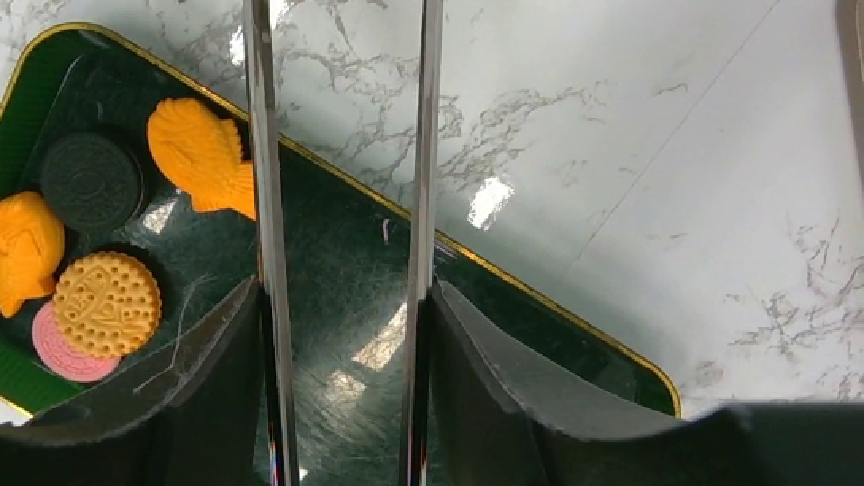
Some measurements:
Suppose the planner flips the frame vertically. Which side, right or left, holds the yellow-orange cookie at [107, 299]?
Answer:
left
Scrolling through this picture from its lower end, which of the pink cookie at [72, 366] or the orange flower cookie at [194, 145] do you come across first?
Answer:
the pink cookie
